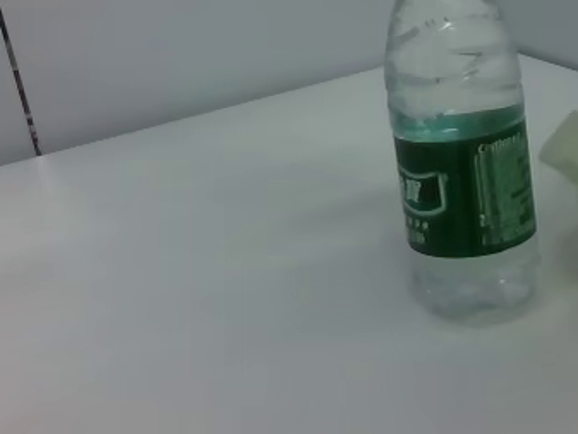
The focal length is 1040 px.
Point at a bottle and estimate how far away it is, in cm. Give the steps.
Position in the image: (451, 55)
Opposite edges: (391, 119), (523, 105)
Size in pixels = √((523 − 391)² + (119 − 105)²) = 133 px
Physical size ≈ 5.8 cm
Depth = focal length × physical size / size in pixels = 1040 × 5.8 / 133 = 45.4 cm
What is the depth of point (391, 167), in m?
0.682
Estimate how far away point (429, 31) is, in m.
0.432
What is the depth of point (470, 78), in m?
0.429
